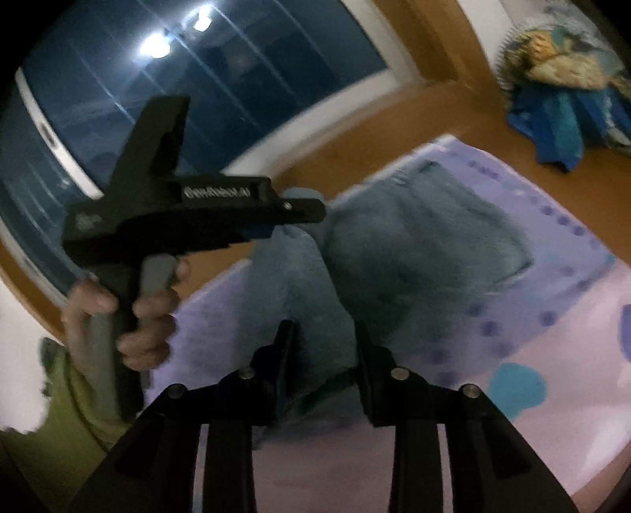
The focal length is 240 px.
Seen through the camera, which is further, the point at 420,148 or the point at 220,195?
the point at 420,148

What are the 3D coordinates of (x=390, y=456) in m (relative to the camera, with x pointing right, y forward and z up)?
(0.041, 0.101, -0.111)

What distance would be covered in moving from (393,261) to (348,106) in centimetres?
32.8

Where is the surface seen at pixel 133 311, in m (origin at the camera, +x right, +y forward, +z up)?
(-0.108, 0.109, -0.028)

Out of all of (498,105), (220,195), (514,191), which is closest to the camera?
(220,195)

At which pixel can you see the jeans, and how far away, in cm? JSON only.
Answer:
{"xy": [414, 253], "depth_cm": 18.3}

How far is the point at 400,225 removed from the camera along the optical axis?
20.6cm

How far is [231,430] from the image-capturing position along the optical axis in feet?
0.176

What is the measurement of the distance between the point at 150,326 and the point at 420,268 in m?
0.192

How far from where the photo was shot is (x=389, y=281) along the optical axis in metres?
0.181

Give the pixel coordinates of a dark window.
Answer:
[197, 99]

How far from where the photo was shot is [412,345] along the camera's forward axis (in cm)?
14.2

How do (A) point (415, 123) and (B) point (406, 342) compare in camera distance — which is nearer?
(B) point (406, 342)

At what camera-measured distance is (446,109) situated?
0.292m

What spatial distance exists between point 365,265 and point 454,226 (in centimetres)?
8.4

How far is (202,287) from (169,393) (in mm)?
330

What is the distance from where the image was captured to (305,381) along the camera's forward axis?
0.342ft

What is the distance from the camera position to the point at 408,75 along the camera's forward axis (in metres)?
0.322

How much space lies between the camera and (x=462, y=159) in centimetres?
22.0
